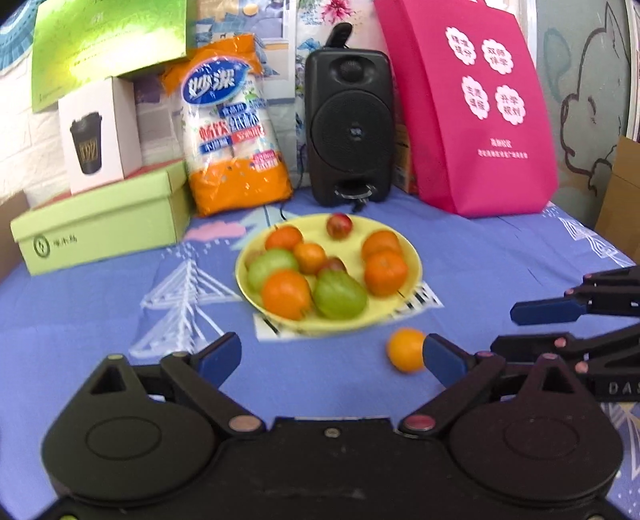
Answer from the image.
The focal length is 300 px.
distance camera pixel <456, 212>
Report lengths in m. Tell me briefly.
Roughly 0.380 meters from the viewpoint.

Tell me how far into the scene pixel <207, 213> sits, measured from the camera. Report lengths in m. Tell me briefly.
Maybe 0.391 meters.

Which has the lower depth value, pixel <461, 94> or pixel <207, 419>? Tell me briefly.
Pixel <207, 419>.

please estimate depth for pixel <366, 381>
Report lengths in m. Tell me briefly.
Pixel <366, 381> sits about 0.197 meters away.

